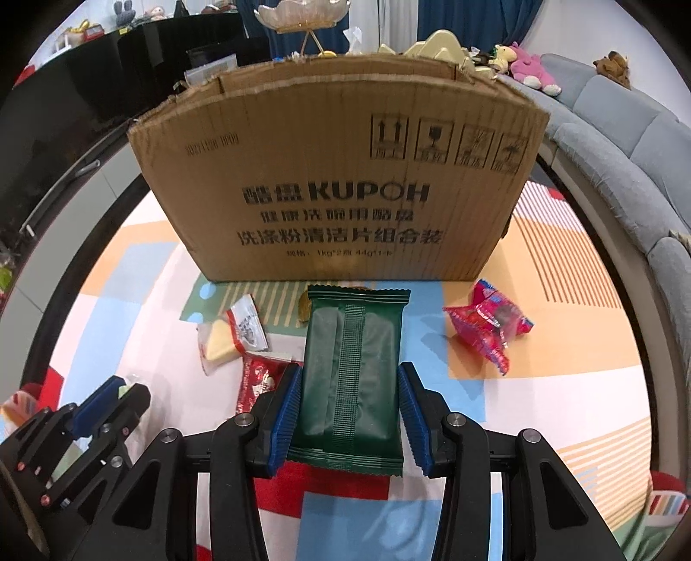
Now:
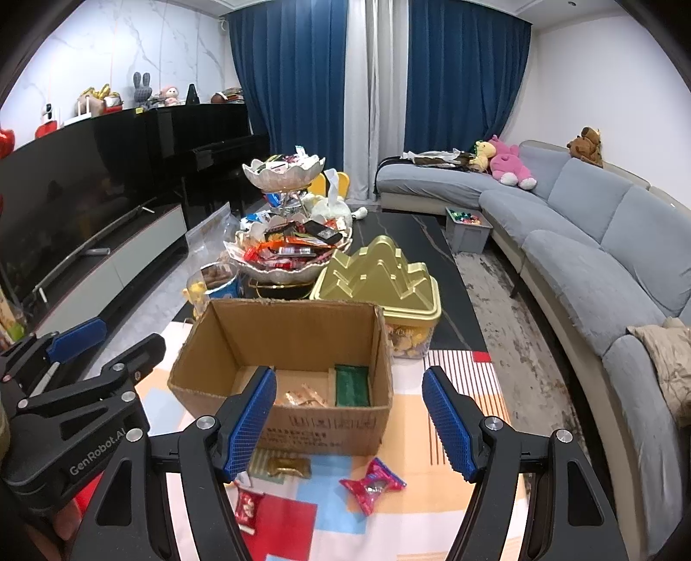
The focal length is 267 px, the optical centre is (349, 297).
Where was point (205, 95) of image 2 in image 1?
[194, 10]
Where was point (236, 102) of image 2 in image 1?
[229, 11]
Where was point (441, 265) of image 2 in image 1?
hidden
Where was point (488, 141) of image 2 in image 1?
[508, 46]
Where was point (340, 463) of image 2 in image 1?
[425, 293]
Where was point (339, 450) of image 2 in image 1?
[431, 257]
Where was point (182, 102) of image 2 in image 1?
[170, 16]
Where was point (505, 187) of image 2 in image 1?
[529, 89]
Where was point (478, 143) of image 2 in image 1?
[498, 47]
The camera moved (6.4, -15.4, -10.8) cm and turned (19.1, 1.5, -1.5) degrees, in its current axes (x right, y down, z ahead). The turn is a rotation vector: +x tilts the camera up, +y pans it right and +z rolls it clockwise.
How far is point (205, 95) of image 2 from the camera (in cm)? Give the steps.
In image 1: (194, 10)
Lens distortion: too large to triangulate
Estimated depth: about 173.1 cm
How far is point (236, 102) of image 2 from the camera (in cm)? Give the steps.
In image 1: (229, 11)
Lens distortion: too large to triangulate
Estimated depth: about 193.4 cm
